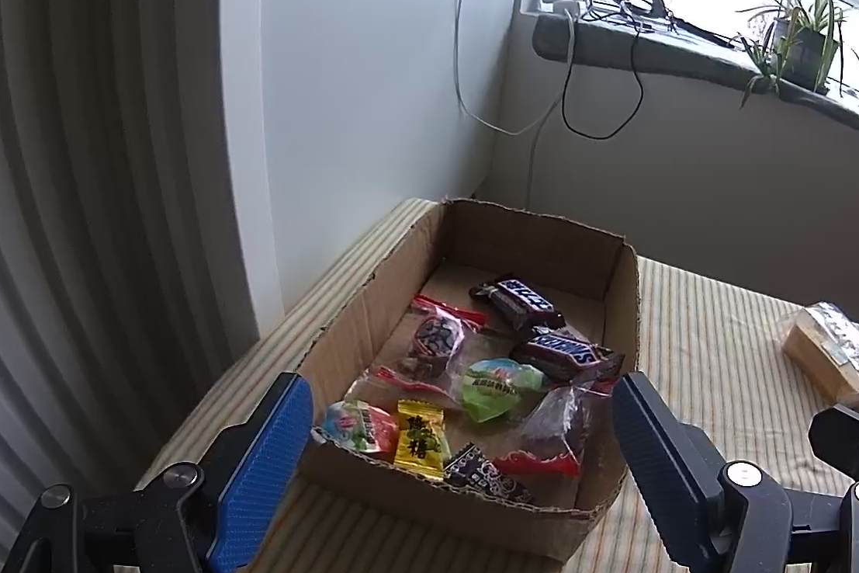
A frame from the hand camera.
Prompt: Find the true width of the green packet at [499, 388].
A. 4.8 cm
B. 8.1 cm
Response: A. 4.8 cm

Prompt: Need depth of the wrapped cake-like snack at [836, 357] from the camera.
A. 139.6 cm
B. 52.0 cm
C. 85.1 cm
D. 31.7 cm
Response: D. 31.7 cm

Prompt: camera to the yellow candy at [421, 435] distance pls
A. 135.6 cm
B. 43.8 cm
C. 77.0 cm
D. 24.9 cm
Response: D. 24.9 cm

